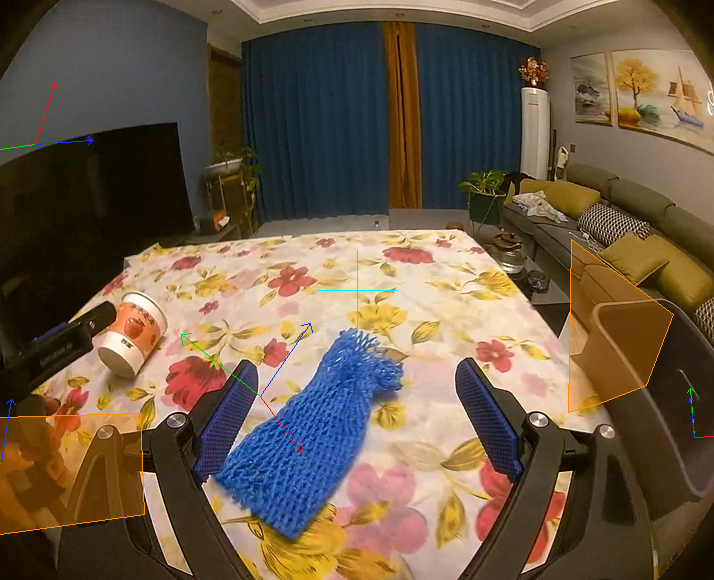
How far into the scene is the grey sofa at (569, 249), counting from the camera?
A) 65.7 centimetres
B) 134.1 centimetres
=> B
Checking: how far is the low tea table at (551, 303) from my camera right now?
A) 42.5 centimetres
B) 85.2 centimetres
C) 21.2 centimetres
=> B
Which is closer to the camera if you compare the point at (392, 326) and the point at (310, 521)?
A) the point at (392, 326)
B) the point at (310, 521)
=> B
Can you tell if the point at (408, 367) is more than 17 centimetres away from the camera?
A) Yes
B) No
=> A
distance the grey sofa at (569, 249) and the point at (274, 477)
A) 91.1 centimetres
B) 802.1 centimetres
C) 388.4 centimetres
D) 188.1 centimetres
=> D
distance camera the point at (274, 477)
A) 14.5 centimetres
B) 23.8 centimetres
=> A
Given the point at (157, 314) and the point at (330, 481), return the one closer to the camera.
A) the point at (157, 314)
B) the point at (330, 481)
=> B
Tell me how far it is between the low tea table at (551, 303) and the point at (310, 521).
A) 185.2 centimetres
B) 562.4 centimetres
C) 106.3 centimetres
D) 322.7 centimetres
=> C
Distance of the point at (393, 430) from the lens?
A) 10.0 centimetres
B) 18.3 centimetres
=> B
